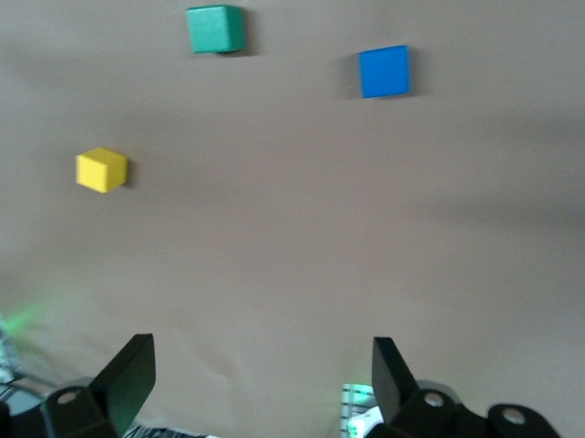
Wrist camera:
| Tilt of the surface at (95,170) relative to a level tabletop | 4° |
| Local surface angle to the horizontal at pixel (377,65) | 6° |
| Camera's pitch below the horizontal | 60° |
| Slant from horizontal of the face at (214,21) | 1° |
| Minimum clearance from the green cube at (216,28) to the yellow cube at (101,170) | 23 cm |
